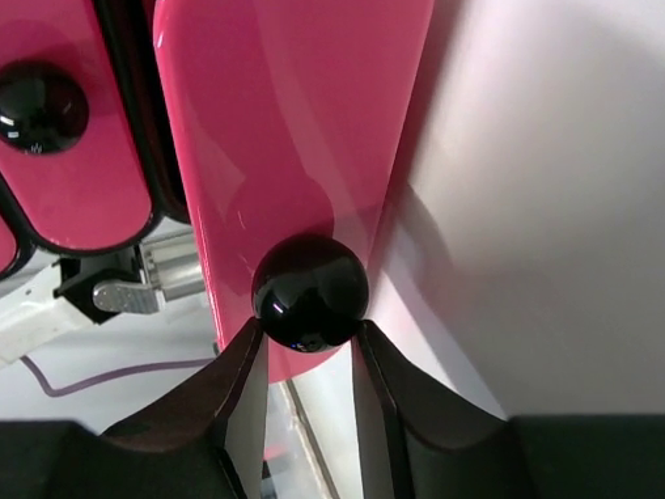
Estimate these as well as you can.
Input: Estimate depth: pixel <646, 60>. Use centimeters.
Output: Around 7 cm.
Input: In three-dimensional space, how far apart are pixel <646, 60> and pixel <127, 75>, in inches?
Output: Around 6 in, point to point.
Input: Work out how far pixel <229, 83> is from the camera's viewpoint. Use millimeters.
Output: It's roughly 98 mm from the lens.
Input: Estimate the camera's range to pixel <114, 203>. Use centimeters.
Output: Pixel <114, 203> sits about 22 cm away.
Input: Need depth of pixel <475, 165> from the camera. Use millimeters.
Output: Pixel <475, 165> sits about 112 mm away.
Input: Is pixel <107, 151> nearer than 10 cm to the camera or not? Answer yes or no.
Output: No.
